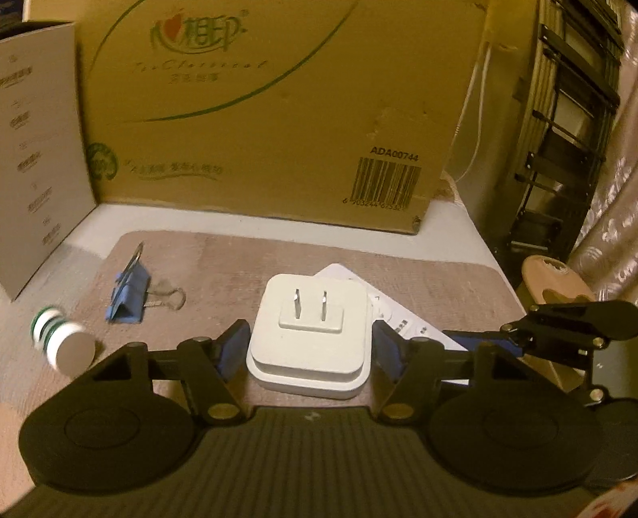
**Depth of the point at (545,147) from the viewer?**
0.630 m

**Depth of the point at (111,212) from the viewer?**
0.224 m

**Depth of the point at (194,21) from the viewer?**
0.140 m

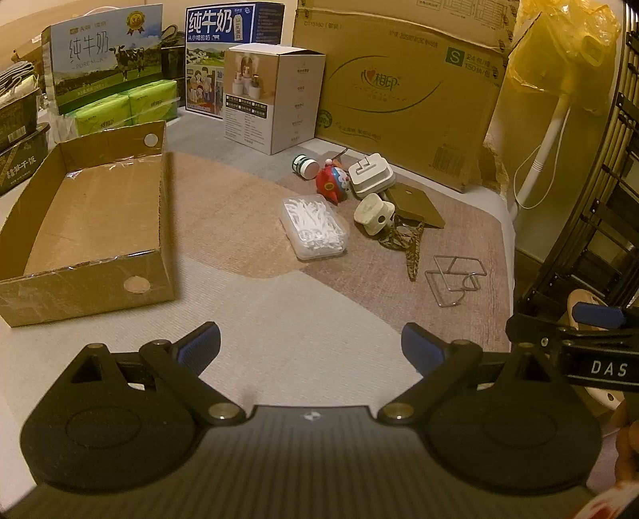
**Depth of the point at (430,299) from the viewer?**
0.304 m

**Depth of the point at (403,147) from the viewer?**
0.503 m

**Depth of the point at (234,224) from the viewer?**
0.348 m

